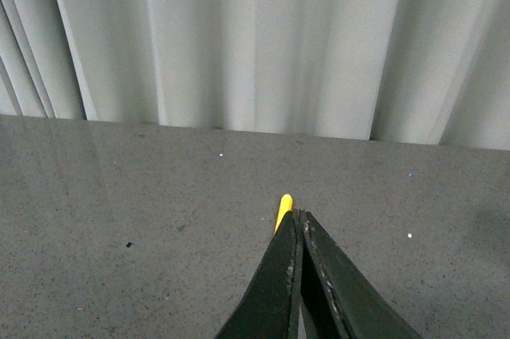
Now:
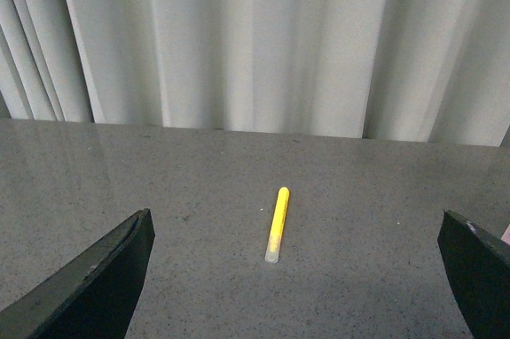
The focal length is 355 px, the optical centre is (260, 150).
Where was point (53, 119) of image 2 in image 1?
[43, 115]
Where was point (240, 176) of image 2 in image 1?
[240, 181]
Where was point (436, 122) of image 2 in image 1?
[448, 124]
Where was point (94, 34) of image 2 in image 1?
[85, 26]
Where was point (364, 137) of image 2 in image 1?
[372, 139]
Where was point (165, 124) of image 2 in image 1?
[161, 122]
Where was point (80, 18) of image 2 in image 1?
[69, 8]
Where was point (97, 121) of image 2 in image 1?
[89, 118]
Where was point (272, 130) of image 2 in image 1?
[275, 130]
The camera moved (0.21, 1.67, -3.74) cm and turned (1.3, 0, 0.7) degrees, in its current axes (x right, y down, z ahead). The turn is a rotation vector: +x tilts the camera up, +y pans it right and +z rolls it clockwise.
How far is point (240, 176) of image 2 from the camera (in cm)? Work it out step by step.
Same point in image 1: (240, 181)
Lens distortion: small
With the camera's turn undone = (240, 181) rotated by (-1.3, 0, -0.7) degrees = (240, 189)
Parallax in y = 189 - 176 = 13 px
Pixels from centre = 189 - 150 = 39 px
Depth = (focal length * move down - pixels from centre * move ahead) / parallax = (355 * 1.67 - 39 * (-3.74)) / 13 = (592.85 - (-145.86)) / 13 = 738.71 / 13 = 56.8 cm
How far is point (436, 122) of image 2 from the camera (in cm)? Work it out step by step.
Same point in image 1: (448, 124)
Lens distortion: small
With the camera's turn undone = (448, 124) rotated by (-1.3, 0, -0.7) degrees = (447, 130)
Parallax in x = 447 - 436 = 11 px
Pixels from centre = 447 - 260 = 187 px
Depth = (focal length * move right - pixels from centre * move ahead) / parallax = (355 * 0.21 - 187 * (-3.74)) / 11 = (74.55 - (-699.38)) / 11 = 773.93 / 11 = 70.4 cm
